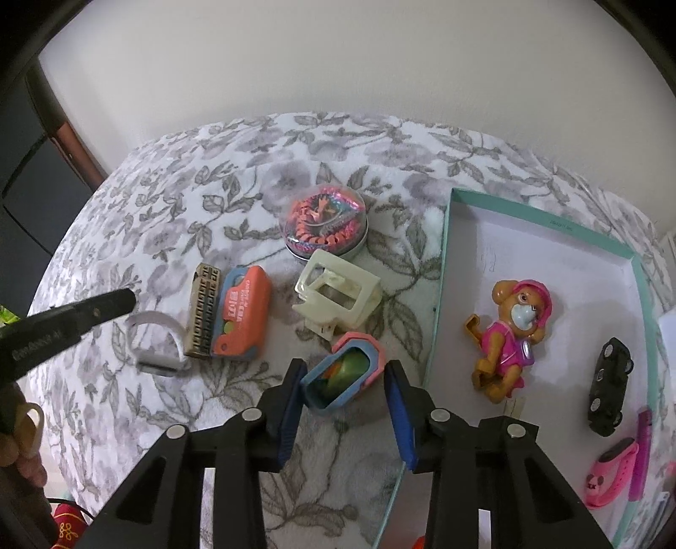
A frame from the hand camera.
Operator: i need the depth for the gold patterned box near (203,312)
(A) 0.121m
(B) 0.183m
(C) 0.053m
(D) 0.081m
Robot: B
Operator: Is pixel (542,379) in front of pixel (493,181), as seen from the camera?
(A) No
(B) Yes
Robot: B
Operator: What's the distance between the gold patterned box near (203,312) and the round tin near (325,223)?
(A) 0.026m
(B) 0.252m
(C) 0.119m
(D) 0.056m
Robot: C
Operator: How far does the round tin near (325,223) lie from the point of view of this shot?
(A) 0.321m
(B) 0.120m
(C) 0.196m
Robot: C
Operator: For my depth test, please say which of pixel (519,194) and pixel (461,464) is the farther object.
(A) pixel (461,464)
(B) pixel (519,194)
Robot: B
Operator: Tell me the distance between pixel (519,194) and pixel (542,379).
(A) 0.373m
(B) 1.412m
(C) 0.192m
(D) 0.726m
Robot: C
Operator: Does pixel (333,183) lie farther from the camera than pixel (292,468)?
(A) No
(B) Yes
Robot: B
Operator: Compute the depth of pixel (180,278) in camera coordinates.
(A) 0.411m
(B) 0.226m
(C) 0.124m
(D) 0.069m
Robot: B
